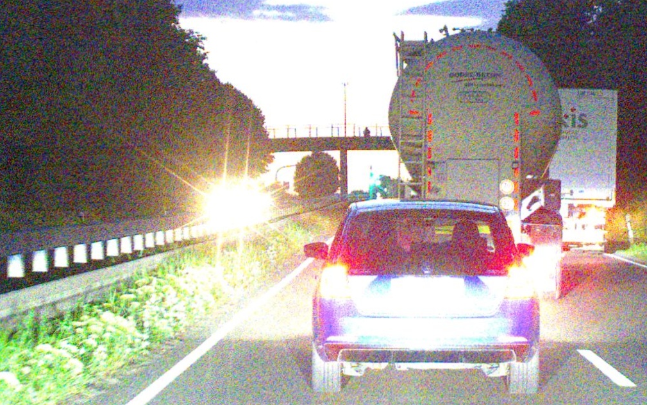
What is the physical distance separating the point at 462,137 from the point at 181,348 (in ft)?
33.5

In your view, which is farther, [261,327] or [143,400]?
[261,327]

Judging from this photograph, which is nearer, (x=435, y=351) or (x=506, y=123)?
(x=435, y=351)

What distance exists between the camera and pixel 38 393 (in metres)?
13.8

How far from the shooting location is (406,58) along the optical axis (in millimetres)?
30538

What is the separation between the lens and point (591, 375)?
18150 millimetres

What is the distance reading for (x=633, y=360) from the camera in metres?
19.9

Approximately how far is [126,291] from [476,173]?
9285 millimetres

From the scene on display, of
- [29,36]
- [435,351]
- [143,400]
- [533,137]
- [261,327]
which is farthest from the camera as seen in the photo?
[29,36]

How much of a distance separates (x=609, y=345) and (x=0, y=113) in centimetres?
6023

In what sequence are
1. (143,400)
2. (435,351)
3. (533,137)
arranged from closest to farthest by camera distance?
(435,351)
(143,400)
(533,137)

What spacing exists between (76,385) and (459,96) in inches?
615

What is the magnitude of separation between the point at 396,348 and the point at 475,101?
614 inches

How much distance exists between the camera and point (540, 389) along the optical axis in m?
15.4

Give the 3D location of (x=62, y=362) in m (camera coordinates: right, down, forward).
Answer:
(-1.82, 1.11, 15.42)

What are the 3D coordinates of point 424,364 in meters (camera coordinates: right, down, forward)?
(0.69, 1.10, 14.95)

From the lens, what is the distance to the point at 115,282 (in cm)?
2187

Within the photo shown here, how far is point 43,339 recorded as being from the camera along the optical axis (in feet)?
48.3

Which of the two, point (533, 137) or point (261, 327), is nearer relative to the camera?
point (261, 327)

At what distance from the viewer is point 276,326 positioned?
80.2 feet

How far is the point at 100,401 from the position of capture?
1564cm

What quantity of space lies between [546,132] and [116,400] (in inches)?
617

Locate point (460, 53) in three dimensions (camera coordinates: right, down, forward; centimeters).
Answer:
(189, -203, 3025)
